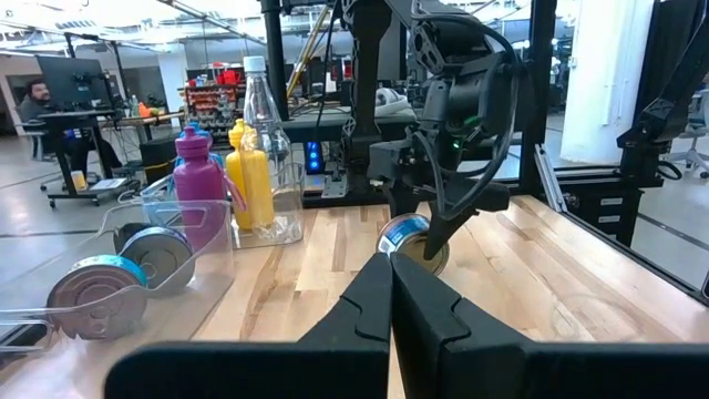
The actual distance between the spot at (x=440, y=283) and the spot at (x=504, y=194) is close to 31.6 cm.
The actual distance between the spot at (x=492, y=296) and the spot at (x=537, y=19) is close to 53.5 cm.
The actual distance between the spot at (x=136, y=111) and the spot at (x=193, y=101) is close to 88.3 cm.
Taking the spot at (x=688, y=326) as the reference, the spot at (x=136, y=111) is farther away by 431.1 cm.
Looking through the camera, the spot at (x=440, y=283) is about 8.3 cm away.
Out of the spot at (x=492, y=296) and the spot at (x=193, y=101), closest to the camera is the spot at (x=492, y=296).
